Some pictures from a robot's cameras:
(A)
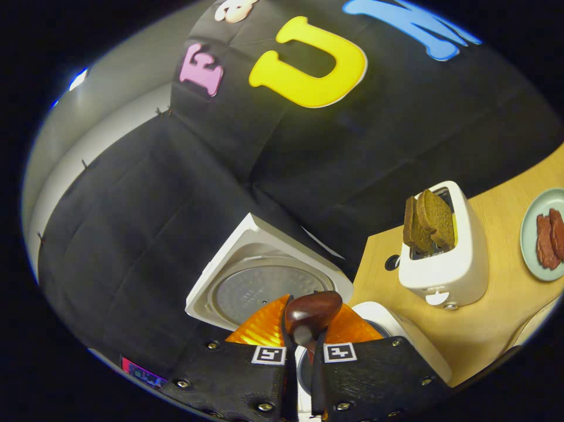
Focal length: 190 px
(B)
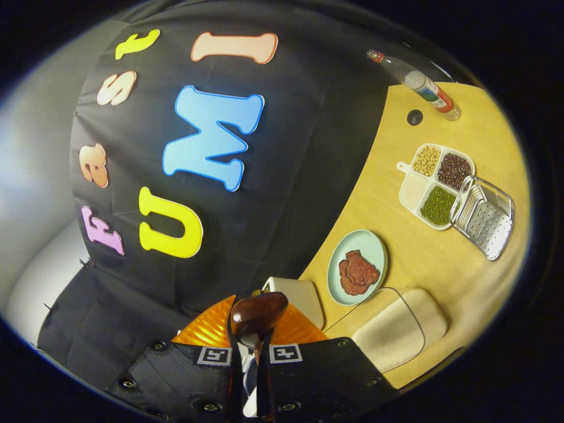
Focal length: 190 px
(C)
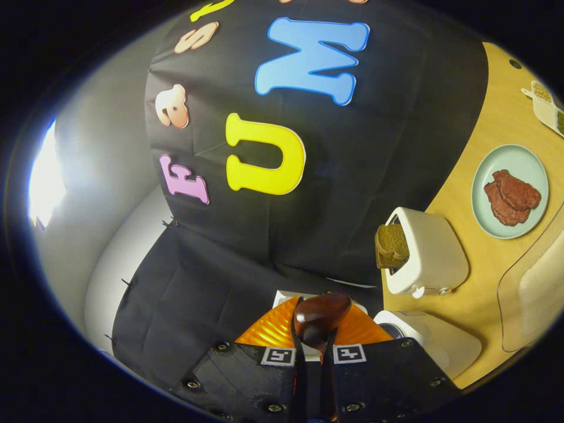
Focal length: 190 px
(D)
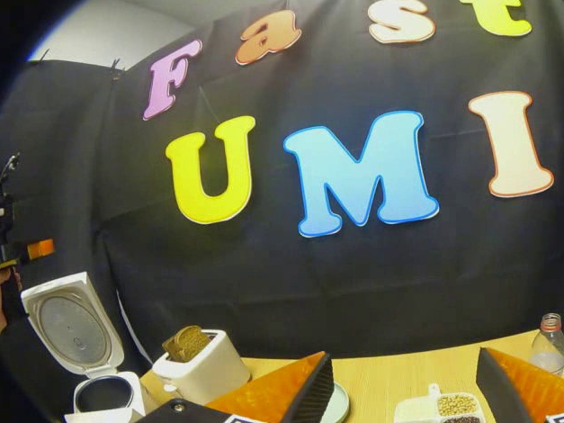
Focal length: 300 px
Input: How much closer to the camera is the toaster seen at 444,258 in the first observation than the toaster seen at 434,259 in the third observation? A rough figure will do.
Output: 93 mm
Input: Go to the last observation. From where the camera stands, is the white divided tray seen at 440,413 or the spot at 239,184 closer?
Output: the white divided tray seen at 440,413
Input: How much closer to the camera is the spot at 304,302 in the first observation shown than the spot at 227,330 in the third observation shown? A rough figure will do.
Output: 768 mm
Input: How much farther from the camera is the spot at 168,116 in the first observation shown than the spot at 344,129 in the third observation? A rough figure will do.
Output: 234 mm
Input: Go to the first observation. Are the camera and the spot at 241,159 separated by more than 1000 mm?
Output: no
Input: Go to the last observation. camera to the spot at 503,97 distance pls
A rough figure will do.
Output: about 478 mm
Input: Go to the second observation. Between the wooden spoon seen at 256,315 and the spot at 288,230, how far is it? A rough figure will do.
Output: about 573 mm
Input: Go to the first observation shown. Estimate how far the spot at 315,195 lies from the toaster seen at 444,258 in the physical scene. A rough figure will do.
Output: about 480 mm
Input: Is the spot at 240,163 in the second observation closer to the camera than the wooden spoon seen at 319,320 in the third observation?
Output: no
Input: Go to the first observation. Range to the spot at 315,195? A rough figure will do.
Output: about 626 mm
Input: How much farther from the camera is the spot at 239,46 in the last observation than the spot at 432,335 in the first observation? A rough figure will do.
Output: 556 mm
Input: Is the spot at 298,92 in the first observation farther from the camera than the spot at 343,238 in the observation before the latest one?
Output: no
